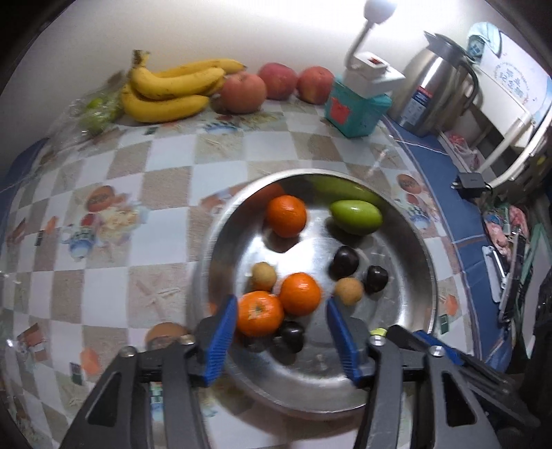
Not the pixel distance, the real one: how far is pixel x=232, y=261 from pixel x=143, y=146? -> 22.4 cm
What distance is pixel x=218, y=232 from the camera at? -> 17.1 cm
Estimate the camera's range to pixel x=380, y=323. -> 19.1 cm
Does the gap between the lens and pixel x=401, y=305 exceed 8.3 cm? (Y/N) -> Y
how far away is pixel x=401, y=305 from pixel x=380, y=323 -> 3.6 cm
